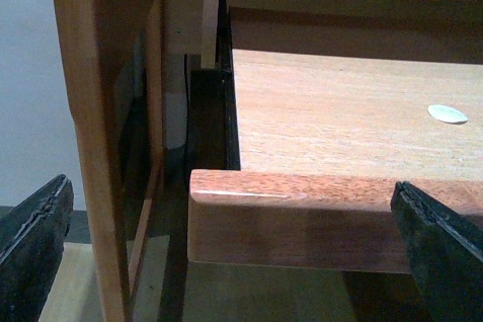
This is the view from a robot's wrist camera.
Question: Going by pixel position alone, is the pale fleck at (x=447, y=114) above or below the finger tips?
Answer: above

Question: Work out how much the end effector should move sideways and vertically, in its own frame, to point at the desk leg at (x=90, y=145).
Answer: 0.120 m left, 0.178 m down

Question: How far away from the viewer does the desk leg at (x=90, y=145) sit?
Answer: 0.429 m

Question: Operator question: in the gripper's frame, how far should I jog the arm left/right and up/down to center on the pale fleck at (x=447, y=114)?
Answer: 0.168 m right, 0.075 m down

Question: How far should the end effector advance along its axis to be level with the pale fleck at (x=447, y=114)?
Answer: 0.164 m

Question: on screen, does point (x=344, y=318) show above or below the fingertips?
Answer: below

